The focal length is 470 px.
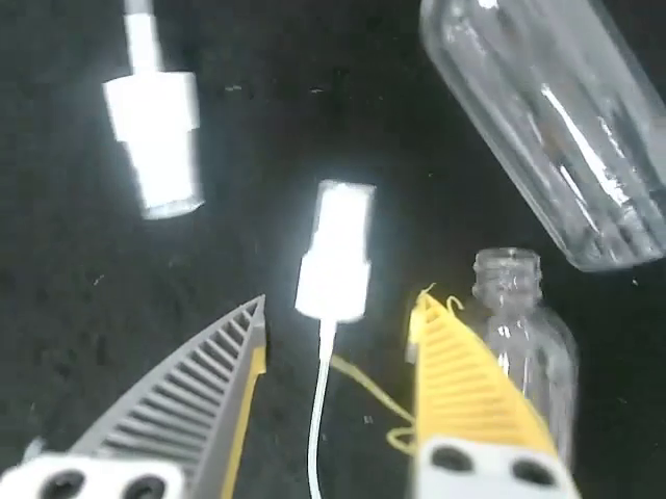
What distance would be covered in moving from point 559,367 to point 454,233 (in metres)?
0.053

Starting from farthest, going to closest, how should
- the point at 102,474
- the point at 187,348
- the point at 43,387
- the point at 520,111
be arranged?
the point at 43,387, the point at 520,111, the point at 187,348, the point at 102,474

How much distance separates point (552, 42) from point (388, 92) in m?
0.051

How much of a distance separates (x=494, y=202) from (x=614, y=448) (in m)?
0.106

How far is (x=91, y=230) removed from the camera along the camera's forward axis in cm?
16.7

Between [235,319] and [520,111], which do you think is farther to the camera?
[520,111]

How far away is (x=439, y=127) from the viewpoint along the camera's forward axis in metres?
0.163

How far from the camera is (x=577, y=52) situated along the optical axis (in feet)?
0.452

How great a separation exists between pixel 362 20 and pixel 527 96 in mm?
59

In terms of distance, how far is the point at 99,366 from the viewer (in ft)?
0.588

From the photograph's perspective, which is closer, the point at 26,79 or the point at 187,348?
the point at 187,348

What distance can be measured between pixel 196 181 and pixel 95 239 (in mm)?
43

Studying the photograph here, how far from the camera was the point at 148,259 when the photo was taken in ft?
0.558

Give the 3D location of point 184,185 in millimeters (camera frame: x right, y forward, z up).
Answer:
(-44, 153, 18)

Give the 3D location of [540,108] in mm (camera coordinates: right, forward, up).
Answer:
(67, 145, 41)

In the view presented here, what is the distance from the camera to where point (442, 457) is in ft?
0.251

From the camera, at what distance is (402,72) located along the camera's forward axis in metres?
0.162

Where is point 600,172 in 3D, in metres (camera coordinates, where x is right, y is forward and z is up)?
(0.085, 0.145, 0.022)

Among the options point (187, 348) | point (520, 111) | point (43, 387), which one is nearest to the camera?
point (187, 348)

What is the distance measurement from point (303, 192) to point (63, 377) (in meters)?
0.115

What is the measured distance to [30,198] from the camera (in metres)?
0.166

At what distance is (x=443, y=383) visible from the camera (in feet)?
0.318

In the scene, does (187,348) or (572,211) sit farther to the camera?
(572,211)
